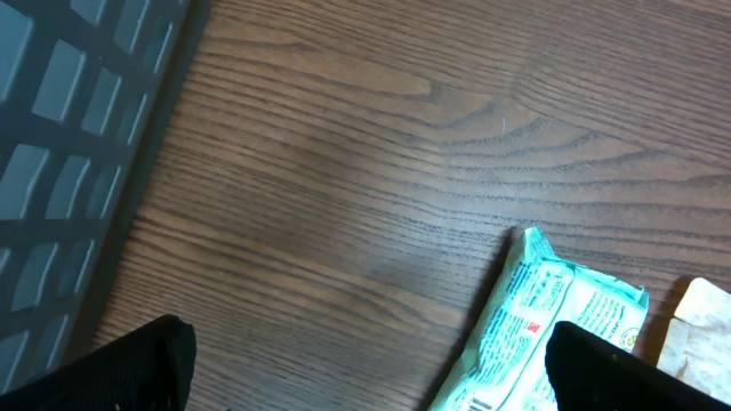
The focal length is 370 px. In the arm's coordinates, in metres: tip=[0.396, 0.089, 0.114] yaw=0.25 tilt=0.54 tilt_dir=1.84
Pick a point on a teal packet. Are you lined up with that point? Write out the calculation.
Teal packet: at (549, 291)
Going straight down, the gripper lands at: (367, 282)
Error right in the picture ≈ 0.091 m
Error up in the picture ≈ 0.000 m
Picture right, in the arm's axes = (cos(yaw), sin(yaw)) = (cos(0.25), sin(0.25)) = (0.969, 0.247)
Picture up, in the arm's axes = (-sin(yaw), cos(yaw)) = (-0.247, 0.969)
Move = error right × picture right + error up × picture up = 0.091 × (0.969, 0.247) + 0.000 × (-0.247, 0.969) = (0.088, 0.022) m
Target = tip + move = (0.396, 0.089) + (0.088, 0.022) = (0.484, 0.111) m
Length of the move = √(0.088² + 0.022²) = 0.091 m
Lined up (within 0.02 m)? 0.091 ≥ 0.02, so no
